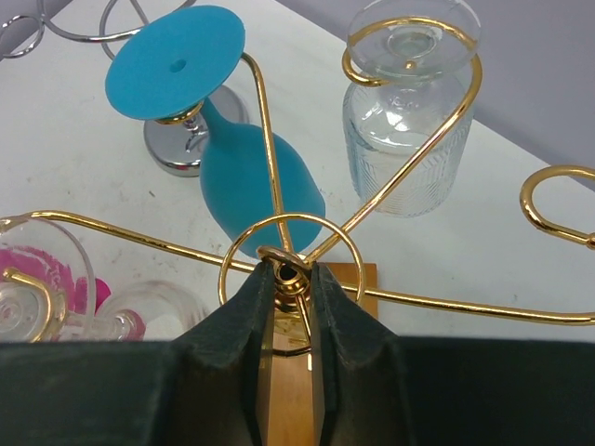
Query: closest to cam between the point at (87, 182) and the point at (199, 58)?
[A] the point at (87, 182) [B] the point at (199, 58)
Result: B
Query: Say which is nearer to the lens: the point at (24, 154) or the point at (490, 177).
[A] the point at (24, 154) [B] the point at (490, 177)
Result: B
Query: Straight-line distance, the point at (24, 154) to the point at (490, 177)?
[A] 117 centimeters [B] 65 centimeters [C] 379 centimeters [D] 211 centimeters
Result: B
Query: What's the z-distance of the point at (585, 129) from the camera?
[A] 44 centimeters [B] 21 centimeters [C] 90 centimeters
Result: A
Query: Camera-to-point at (182, 260) range?
[A] 32 centimeters [B] 51 centimeters [C] 81 centimeters
Result: B
